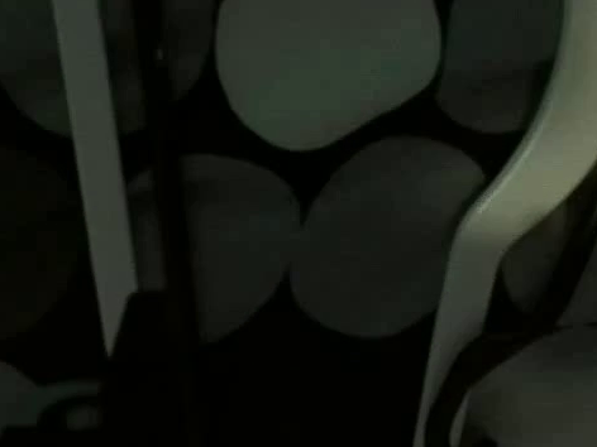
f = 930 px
<question>The spot at pixel (463, 99): less than 20 cm from camera?</question>
<answer>No.</answer>
<question>Tell me the distance from the viewpoint to the spot at pixel (540, 292). Measure in cm. A rough figure will do.</question>
<answer>25 cm.</answer>
<question>Checking: how far is the spot at pixel (491, 263) from my camera right now in cm? A rough figure will do.</question>
<answer>25 cm.</answer>
